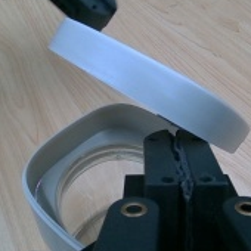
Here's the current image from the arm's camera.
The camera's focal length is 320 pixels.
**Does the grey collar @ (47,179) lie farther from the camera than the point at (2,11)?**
No

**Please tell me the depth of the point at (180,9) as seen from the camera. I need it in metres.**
About 0.454 metres from the camera.

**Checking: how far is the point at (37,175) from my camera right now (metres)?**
Estimated at 0.150 metres.

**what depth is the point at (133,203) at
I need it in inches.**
Looks like 2.8 inches.

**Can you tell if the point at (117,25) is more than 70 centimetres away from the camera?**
No

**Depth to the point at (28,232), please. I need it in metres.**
0.229 metres from the camera.

